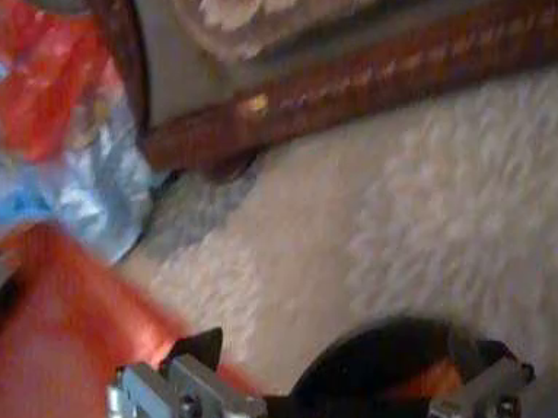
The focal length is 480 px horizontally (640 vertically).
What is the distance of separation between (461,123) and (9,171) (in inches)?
38.58

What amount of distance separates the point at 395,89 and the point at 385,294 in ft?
0.808

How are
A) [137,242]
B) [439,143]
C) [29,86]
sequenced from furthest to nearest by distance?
[137,242] > [29,86] > [439,143]

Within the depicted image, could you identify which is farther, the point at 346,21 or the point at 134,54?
the point at 134,54

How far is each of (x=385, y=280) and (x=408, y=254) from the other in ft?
0.154

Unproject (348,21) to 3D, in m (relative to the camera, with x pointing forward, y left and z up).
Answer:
(0.708, -0.107, 0.215)

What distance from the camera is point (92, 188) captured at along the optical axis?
1.027 m

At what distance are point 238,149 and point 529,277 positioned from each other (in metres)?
0.540

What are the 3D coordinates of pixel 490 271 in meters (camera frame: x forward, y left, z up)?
(0.633, -0.290, -0.064)

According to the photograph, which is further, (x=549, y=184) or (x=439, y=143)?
(x=439, y=143)

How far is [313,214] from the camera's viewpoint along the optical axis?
0.857 meters

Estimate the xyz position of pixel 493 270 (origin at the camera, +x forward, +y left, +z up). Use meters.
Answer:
(0.631, -0.293, -0.062)

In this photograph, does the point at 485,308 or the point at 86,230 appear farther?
the point at 86,230

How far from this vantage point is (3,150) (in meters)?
1.148

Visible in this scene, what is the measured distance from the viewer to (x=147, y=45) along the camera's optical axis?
0.826 meters

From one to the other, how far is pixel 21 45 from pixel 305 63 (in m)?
0.783

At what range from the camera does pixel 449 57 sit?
0.691 metres

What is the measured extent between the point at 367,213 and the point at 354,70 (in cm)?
17.9

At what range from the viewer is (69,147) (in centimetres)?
103.7

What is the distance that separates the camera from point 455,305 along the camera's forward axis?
63.5 cm

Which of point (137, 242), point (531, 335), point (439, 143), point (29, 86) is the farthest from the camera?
point (137, 242)

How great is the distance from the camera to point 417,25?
68.8 centimetres

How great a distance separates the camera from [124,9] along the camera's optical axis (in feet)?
2.577
